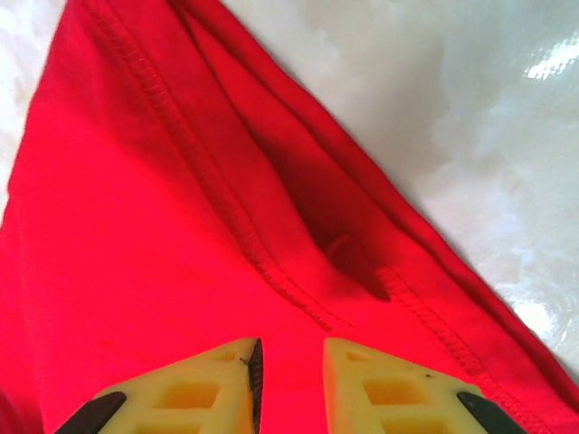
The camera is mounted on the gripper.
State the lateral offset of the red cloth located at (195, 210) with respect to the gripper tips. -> left 3.4 cm
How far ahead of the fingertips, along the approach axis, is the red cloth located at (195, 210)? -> approx. 4.9 cm
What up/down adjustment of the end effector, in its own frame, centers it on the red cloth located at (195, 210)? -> up 2.0 cm
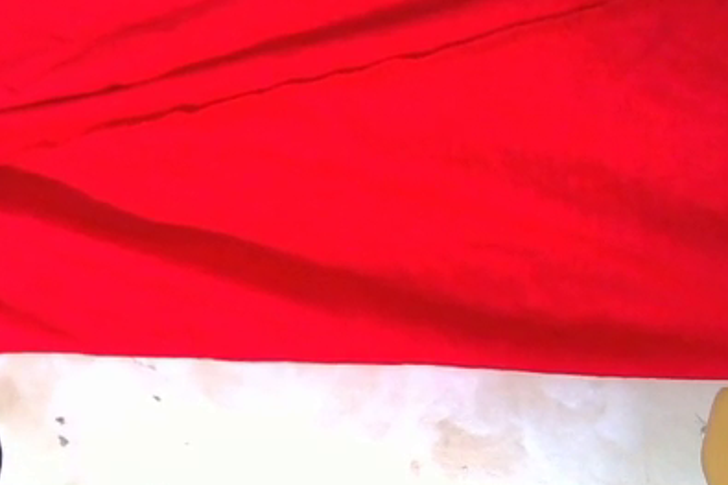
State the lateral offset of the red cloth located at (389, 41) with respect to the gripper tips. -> right 1.4 cm
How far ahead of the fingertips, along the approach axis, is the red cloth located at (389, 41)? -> approx. 15.9 cm
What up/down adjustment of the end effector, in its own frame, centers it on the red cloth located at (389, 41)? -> up 0.2 cm
